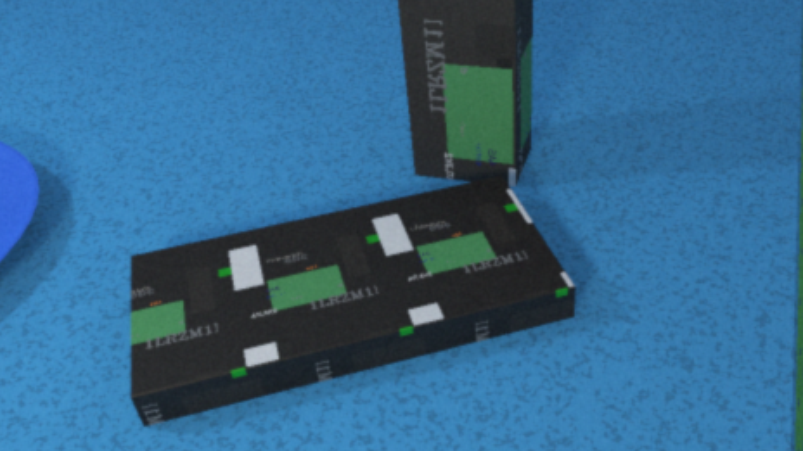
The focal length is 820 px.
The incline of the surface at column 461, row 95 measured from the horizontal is 90°.
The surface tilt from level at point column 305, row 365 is 90°.
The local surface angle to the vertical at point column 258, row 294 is 90°.
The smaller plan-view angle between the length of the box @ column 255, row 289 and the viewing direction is 80°.
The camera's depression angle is 36°.
